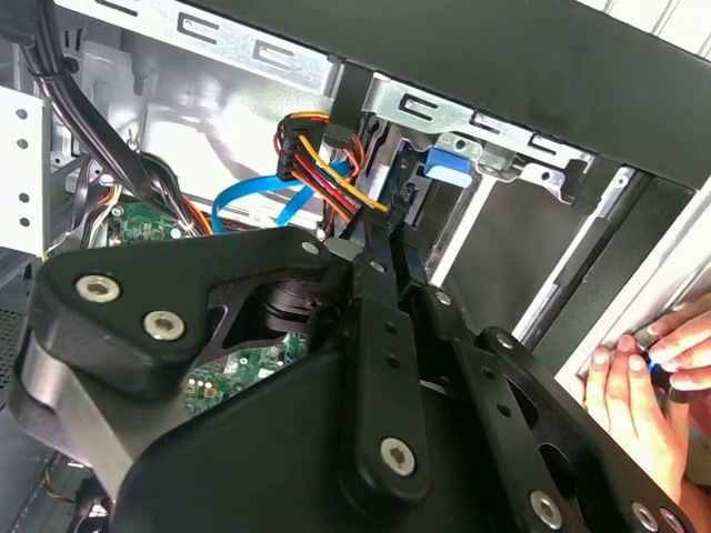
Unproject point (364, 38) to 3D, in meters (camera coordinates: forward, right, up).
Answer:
(0.126, 0.003, 0.065)

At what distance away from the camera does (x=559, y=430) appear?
0.101 meters

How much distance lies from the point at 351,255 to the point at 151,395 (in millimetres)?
72

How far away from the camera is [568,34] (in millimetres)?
127

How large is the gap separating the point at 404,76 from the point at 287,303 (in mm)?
76

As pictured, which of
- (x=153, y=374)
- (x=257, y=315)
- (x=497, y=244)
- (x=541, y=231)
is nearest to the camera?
(x=153, y=374)

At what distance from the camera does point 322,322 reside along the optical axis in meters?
0.117

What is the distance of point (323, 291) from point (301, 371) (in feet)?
0.117

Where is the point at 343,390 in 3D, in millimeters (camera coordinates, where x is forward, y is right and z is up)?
(81, -2, -23)

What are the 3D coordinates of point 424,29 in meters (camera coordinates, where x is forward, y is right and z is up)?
(0.125, 0.020, 0.067)

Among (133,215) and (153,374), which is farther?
(133,215)

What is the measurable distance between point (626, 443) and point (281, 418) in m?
0.488

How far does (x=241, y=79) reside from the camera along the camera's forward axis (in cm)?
29.1

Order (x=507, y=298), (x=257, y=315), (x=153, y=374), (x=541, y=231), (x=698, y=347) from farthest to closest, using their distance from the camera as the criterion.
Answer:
(x=698, y=347), (x=507, y=298), (x=541, y=231), (x=257, y=315), (x=153, y=374)

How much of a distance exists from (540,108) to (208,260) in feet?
0.365

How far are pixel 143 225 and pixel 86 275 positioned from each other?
0.903 feet

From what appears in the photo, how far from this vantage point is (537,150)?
0.491 ft

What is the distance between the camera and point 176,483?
5.5 centimetres

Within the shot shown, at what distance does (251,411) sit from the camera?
0.070 metres

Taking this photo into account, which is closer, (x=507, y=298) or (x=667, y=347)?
(x=507, y=298)

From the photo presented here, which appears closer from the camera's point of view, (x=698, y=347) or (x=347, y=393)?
(x=347, y=393)

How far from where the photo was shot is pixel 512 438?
0.261 ft

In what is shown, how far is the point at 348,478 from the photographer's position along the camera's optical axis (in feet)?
0.206
